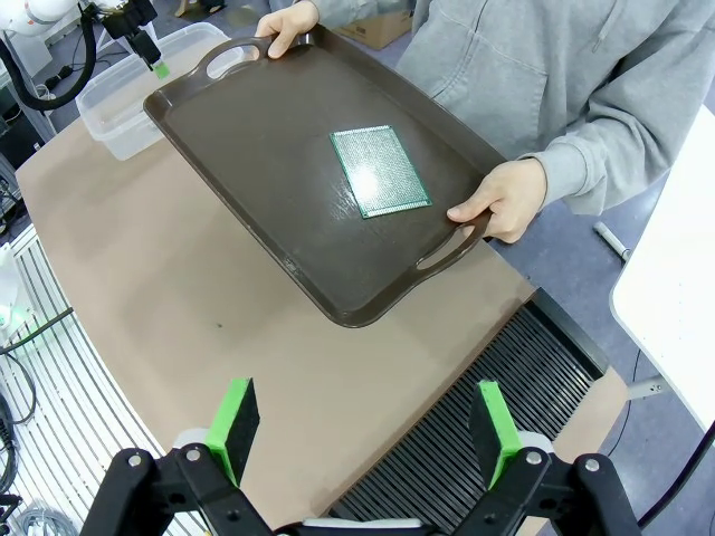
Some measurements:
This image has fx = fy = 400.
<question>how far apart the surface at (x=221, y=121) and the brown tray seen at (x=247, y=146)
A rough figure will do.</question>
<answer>2 in</answer>
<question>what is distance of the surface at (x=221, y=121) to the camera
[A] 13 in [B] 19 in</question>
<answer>[B] 19 in</answer>
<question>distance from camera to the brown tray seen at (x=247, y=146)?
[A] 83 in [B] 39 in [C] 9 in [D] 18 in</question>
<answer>[D] 18 in</answer>
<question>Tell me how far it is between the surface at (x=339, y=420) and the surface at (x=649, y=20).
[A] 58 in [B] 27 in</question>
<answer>[B] 27 in</answer>
